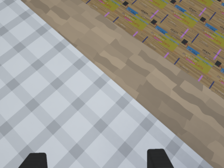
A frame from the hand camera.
- Not the pixel distance, the real one: how far is pixel x=54, y=6 from pixel x=77, y=138? Roughly is fine.
- ~19 centimetres
- Along the viewing direction, how far away is pixel x=67, y=109? Roughly is fine.
- ~21 centimetres
- Pixel x=77, y=138 — depth? Roughly is fine.
- ~20 centimetres
- Between pixel x=54, y=6 and pixel x=3, y=61, what's closest to the camera?
- pixel x=3, y=61
- Find the distance between pixel x=138, y=159 and the camera. Roughly is fine.
- ~19 centimetres
- Which is closer to the camera if you compare pixel x=7, y=58 and pixel x=221, y=0?
- pixel x=7, y=58
- How far off is pixel x=7, y=58 from pixel x=221, y=0? Roughly is fine.
- ~143 centimetres
